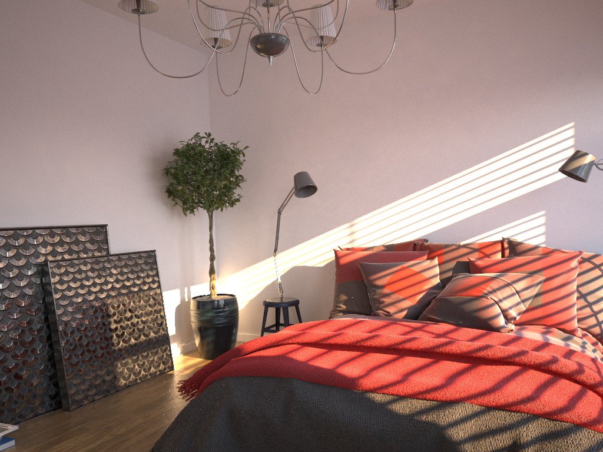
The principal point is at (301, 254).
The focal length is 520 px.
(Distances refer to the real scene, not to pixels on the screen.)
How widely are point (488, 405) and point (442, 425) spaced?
204 millimetres

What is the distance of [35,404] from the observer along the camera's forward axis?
134 inches

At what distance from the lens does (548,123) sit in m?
3.91

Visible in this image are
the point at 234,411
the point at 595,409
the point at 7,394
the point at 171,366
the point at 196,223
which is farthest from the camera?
the point at 196,223

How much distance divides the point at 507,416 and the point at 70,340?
110 inches

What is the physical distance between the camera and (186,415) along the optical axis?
2634mm

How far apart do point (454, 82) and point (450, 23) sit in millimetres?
466

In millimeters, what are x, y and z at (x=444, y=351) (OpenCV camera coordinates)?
(660, 444, 2401)

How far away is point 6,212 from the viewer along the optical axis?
3.38m

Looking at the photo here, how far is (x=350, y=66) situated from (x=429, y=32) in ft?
2.36

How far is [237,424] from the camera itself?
2512 millimetres

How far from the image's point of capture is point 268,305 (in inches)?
183

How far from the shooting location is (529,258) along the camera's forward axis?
3562 millimetres

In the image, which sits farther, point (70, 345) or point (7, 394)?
point (70, 345)

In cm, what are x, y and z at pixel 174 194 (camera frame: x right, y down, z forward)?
(-116, -55, 476)

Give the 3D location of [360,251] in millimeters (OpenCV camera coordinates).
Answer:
(469, -25, 4173)

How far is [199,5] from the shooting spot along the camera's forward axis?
4.05 meters

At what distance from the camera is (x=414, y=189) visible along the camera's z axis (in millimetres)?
4412

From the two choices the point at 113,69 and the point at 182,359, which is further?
the point at 182,359

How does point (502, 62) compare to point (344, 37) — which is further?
point (344, 37)

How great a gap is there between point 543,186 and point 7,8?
12.9 feet

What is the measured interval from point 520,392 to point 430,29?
10.6ft

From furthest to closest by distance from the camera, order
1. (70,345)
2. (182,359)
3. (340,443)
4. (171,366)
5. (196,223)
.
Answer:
(196,223), (182,359), (171,366), (70,345), (340,443)
